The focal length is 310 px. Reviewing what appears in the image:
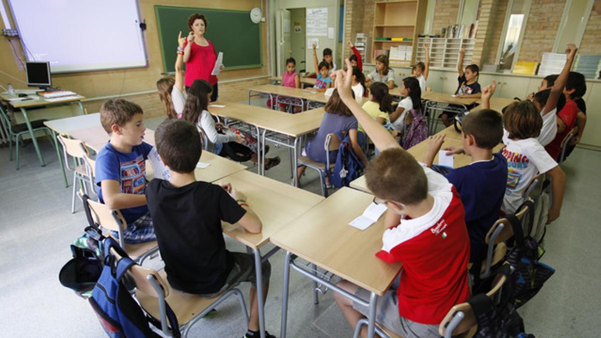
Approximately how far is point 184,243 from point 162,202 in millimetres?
190

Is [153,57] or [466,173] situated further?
[153,57]

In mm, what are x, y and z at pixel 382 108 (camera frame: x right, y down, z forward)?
(877, -640, 3348)

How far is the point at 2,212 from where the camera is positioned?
9.87 ft

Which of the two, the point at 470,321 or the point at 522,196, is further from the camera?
the point at 522,196

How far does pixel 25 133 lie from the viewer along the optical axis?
159 inches

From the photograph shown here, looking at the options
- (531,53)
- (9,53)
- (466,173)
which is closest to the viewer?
(466,173)

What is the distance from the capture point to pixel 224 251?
142 centimetres

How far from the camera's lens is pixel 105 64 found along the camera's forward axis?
5664 millimetres

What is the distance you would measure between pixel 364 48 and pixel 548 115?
5.23m

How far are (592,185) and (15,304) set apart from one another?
555 cm

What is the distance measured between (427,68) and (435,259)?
570 cm

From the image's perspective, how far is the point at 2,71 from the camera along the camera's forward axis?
185 inches

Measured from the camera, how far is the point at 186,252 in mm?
1309

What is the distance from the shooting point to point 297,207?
1675 millimetres

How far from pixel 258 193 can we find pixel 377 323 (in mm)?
919

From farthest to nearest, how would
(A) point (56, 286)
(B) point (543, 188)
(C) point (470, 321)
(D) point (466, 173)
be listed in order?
(B) point (543, 188) → (A) point (56, 286) → (D) point (466, 173) → (C) point (470, 321)

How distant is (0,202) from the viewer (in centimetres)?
318

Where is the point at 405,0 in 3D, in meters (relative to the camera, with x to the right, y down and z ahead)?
(2.19, -3.52, 6.57)

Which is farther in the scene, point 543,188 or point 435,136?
point 543,188

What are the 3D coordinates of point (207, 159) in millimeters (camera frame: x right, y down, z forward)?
(-698, -71, 2350)

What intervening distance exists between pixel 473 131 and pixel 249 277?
1.33 meters

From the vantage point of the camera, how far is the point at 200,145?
4.54ft
